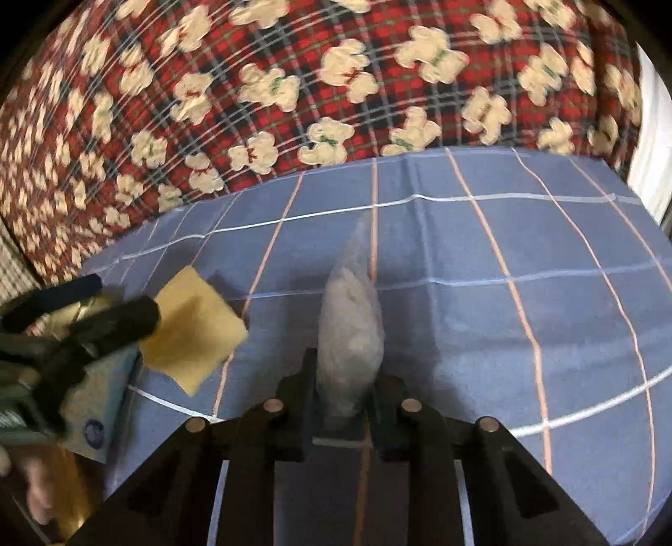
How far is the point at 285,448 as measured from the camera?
0.210 feet

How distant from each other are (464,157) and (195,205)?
37.1cm

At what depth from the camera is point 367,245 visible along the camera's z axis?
0.185 m

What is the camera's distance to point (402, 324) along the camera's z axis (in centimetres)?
13.7

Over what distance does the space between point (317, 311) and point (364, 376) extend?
0.074 meters

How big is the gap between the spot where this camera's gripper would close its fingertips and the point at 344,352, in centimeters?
3.6

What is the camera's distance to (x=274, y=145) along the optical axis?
28.6 cm

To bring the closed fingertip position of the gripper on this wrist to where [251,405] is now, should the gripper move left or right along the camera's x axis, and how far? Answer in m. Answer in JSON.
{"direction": "left", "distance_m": 0.050}

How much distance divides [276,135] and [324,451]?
0.325 metres

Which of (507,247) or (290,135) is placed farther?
(290,135)

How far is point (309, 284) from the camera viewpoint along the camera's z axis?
17.6cm

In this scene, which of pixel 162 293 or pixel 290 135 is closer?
pixel 162 293

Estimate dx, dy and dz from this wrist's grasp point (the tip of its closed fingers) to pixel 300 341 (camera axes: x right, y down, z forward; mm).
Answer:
(-24, -6, 19)

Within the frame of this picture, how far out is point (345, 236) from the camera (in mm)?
199

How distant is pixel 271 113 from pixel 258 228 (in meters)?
0.150

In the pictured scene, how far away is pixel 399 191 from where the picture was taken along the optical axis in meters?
0.221

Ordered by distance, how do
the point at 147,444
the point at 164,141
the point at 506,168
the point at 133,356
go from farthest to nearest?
the point at 164,141 > the point at 506,168 > the point at 133,356 > the point at 147,444

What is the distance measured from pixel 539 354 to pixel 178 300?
0.693 ft

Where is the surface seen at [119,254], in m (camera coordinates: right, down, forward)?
(-0.416, -0.066, 0.353)

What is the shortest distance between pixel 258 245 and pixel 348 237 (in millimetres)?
84

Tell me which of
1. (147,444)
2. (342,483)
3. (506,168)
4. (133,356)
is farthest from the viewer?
(506,168)

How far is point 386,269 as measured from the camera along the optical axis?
16.6cm

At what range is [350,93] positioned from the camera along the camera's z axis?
0.746 ft

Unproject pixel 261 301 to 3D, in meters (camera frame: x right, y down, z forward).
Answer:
(-0.055, 0.009, 0.177)

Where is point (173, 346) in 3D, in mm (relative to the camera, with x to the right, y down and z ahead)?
(-96, 33, 125)

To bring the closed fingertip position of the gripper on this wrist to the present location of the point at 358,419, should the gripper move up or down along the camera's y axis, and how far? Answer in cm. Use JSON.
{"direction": "down", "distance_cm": 2.5}

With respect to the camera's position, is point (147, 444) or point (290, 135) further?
point (290, 135)
